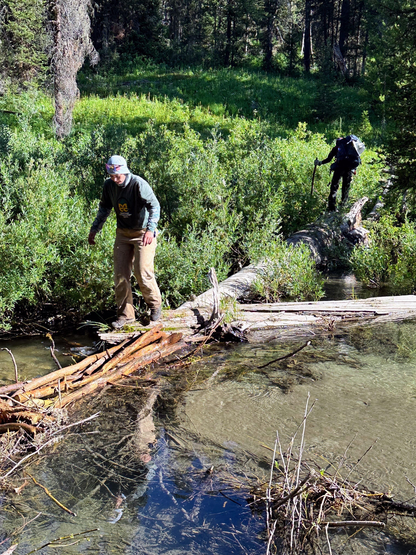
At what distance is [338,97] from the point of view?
31391 millimetres

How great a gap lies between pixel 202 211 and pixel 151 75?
29176 millimetres

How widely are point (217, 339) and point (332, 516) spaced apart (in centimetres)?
361

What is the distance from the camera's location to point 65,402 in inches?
192

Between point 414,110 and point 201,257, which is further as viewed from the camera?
point 414,110

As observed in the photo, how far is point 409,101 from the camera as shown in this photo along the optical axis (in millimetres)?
10805

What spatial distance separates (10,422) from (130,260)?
2.80 metres

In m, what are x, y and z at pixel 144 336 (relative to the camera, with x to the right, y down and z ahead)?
(-0.80, 0.75, 6.10)

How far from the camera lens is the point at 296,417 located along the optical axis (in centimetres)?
470

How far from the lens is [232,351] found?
6.49 meters

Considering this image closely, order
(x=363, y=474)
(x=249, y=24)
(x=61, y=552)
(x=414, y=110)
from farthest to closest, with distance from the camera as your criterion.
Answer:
(x=249, y=24) → (x=414, y=110) → (x=363, y=474) → (x=61, y=552)

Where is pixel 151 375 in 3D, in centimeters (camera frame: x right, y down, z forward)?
(-68, 117, 581)

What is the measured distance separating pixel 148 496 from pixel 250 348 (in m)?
3.18

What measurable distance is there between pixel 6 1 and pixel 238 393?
20.6 m

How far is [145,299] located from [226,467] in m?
3.08

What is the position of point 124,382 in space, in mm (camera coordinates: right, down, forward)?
(-962, 1200, 5574)

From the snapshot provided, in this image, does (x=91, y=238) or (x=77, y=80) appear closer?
(x=91, y=238)

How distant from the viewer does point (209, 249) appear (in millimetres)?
8102

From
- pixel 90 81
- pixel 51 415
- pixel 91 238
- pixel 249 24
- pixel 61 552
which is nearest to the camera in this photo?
pixel 61 552

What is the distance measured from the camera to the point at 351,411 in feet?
15.6

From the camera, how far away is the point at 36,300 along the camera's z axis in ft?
24.0

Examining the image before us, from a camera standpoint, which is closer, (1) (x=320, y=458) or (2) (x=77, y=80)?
(1) (x=320, y=458)

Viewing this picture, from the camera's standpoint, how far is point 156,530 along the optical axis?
10.9ft
